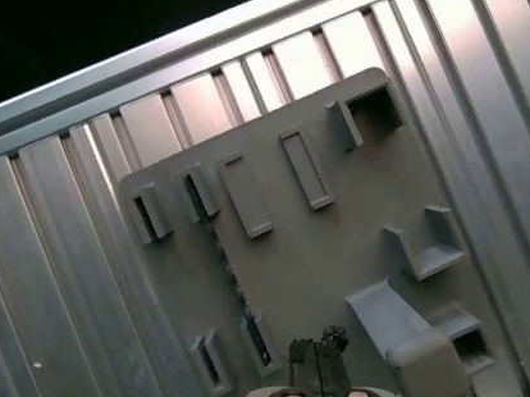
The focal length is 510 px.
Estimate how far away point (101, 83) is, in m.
0.368
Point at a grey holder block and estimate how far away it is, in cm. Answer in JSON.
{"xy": [423, 359], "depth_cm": 22.0}
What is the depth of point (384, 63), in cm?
37.3
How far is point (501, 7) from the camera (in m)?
0.375
